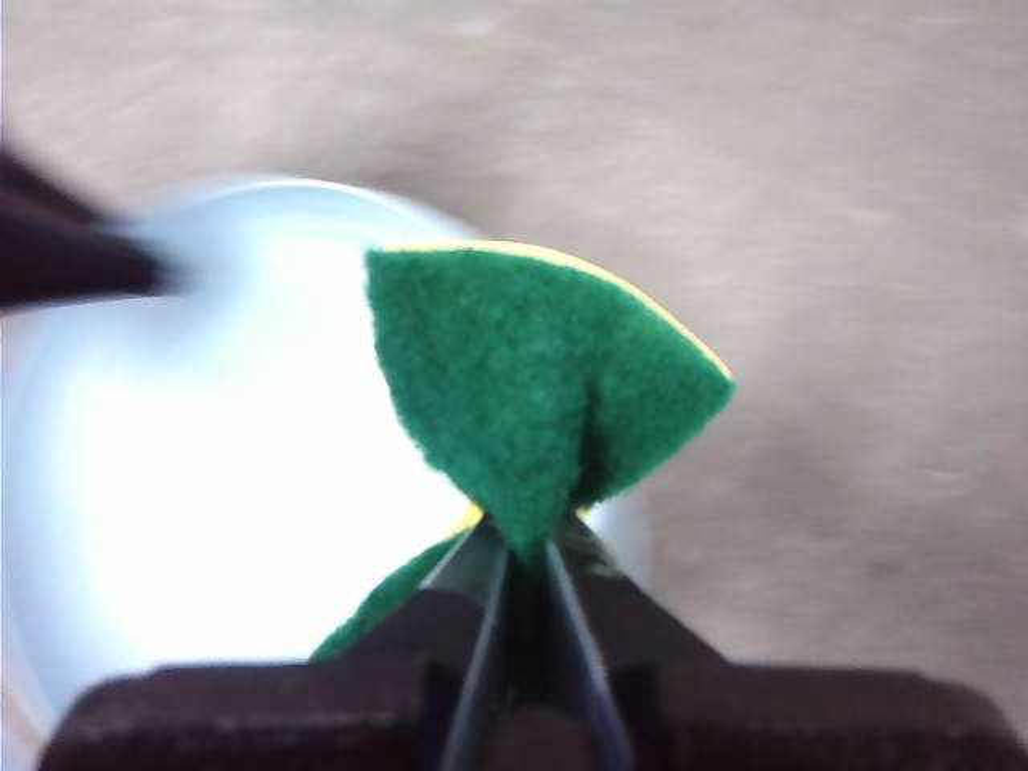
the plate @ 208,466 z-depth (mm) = 272
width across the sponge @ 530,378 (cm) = 6
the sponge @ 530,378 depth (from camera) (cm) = 12
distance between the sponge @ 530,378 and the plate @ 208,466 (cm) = 20
